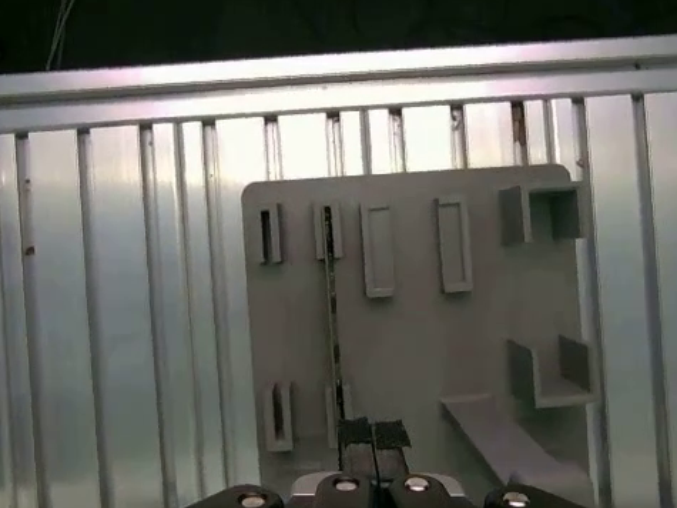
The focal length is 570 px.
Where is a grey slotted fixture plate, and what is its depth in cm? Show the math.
Location: (439, 297)
Opposite edges: (252, 352), (578, 332)
Size in pixels = sqrt((578 - 252)^2 + (352 - 332)^2) = 327 px
Actual size ≈ 20.5 cm
Depth = focal length * actual size / size in pixels = 570 * 20.5 / 327 = 35.7 cm
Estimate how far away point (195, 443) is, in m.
0.358
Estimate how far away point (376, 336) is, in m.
0.351
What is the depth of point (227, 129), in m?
0.361
